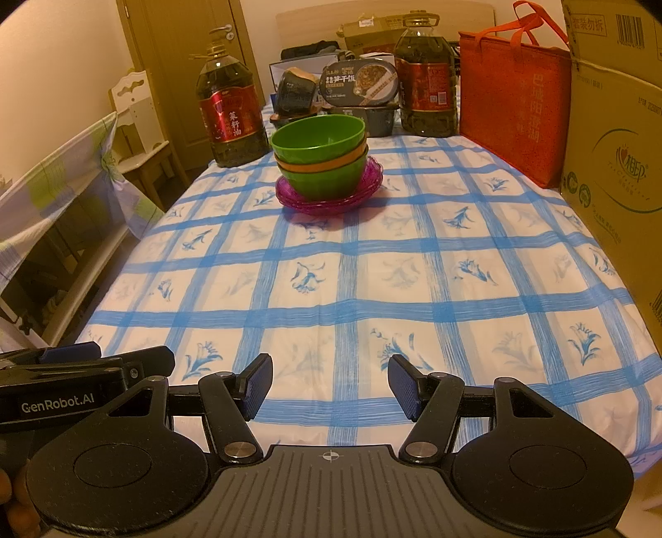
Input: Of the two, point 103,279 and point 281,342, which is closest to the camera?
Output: point 281,342
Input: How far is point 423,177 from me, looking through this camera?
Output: 54.6 cm
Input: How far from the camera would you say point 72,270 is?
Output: 119.6 cm
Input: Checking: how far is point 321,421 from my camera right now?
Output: 26.5 cm
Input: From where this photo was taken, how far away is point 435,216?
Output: 45.2 cm
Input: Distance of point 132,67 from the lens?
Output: 151.4 cm
